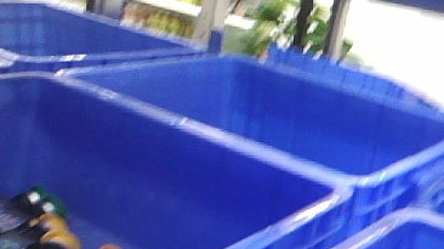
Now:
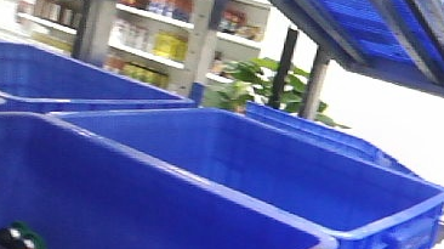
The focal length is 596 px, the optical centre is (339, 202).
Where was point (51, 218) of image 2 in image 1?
[69, 179]
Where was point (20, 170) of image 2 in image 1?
[34, 133]
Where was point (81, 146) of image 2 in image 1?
[90, 105]
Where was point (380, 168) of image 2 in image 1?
[401, 109]
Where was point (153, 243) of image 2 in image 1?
[169, 200]
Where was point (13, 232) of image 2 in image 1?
[31, 197]
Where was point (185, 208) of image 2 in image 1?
[196, 163]
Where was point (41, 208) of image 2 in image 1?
[59, 170]
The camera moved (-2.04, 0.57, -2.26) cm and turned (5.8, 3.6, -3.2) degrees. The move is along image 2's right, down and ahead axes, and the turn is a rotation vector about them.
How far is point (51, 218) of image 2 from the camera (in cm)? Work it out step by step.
Match in image 1: (69, 179)
Lens distortion: small
Without the rotation = (69, 179) rotated by (-5.8, -3.6, 3.2) degrees = (23, 223)
Shift in x = 23 - 51 = -28 px
Pixels from centre = 23 - 339 = -316 px
Depth = (focal length * move right - pixels from centre * move ahead) / shift = (596 * (-2.04) - (-316) * (-2.26)) / (-28) = (-1215.84 - 714.16) / (-28) = -1930 / (-28) = 68.9 cm
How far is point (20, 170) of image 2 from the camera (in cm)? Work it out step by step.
Match in image 1: (34, 133)
Lens distortion: small
Without the rotation = (34, 133) rotated by (-5.8, -3.6, 3.2) degrees = (-9, 174)
Shift in x = -9 - 20 = -29 px
Pixels from centre = -9 - 339 = -348 px
Depth = (focal length * move right - pixels from centre * move ahead) / shift = (596 * (-2.04) - (-348) * (-2.26)) / (-29) = (-1215.84 - 786.48) / (-29) = -2002.32 / (-29) = 69.0 cm
